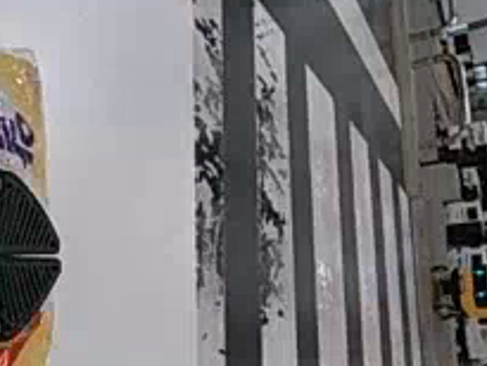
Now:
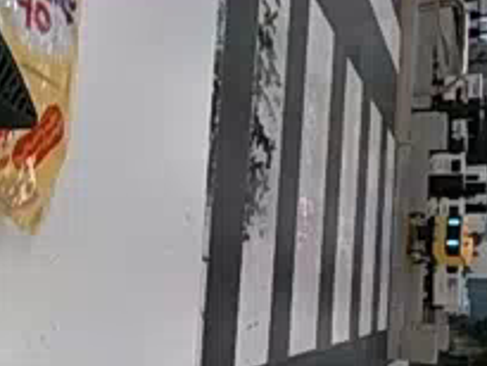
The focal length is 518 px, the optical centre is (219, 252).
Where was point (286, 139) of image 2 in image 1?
[296, 210]
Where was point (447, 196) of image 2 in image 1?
[468, 244]
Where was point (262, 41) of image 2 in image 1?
[261, 117]
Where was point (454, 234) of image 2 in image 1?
[482, 285]
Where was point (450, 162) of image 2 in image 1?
[465, 211]
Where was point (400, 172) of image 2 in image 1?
[416, 225]
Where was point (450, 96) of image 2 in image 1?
[456, 146]
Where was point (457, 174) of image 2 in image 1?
[475, 221]
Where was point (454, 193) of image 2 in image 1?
[475, 241]
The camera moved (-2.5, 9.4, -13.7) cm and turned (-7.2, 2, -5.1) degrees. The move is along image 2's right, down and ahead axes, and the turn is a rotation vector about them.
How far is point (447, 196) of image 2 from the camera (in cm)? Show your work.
Match in image 1: (468, 244)
Lens distortion: small
With the camera's turn undone = (468, 244) rotated by (7.2, -2, 5.1) degrees = (450, 200)
Disparity in y = 200 − 196 = 4 px, too small to triangulate
Depth by eye ≈ 849.2 cm
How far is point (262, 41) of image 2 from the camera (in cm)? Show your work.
Match in image 1: (261, 117)
Lens distortion: small
With the camera's turn undone = (261, 117) rotated by (7.2, -2, 5.1) degrees = (259, 49)
Disparity in y = 49 − 41 = 8 px, too small to triangulate
Depth by eye ≈ 255.3 cm
